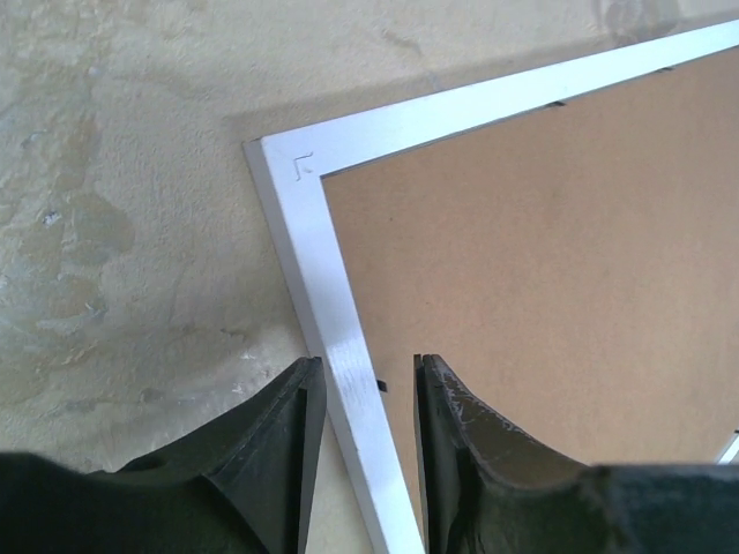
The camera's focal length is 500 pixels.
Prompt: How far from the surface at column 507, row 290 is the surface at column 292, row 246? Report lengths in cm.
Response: Approximately 11cm.

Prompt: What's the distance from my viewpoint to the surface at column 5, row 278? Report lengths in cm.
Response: About 13cm.

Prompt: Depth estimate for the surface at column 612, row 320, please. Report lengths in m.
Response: The surface at column 612, row 320 sits about 0.27m away.

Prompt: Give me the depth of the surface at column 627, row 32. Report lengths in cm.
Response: 26cm, roughly.

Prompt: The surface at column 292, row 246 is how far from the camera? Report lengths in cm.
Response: Depth: 15cm.

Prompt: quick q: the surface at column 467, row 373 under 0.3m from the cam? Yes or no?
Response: yes

